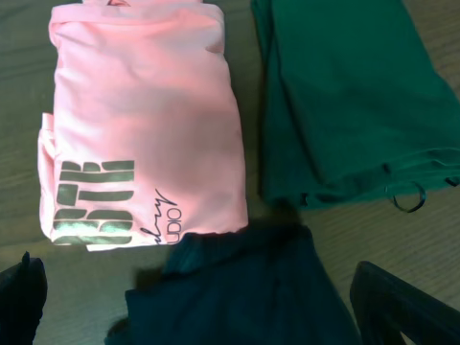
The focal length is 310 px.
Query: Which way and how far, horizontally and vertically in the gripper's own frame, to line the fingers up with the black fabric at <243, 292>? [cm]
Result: It's 3.5 cm right and 11.4 cm down.
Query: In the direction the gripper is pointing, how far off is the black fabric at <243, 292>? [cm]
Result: Looks like 10.8 cm.
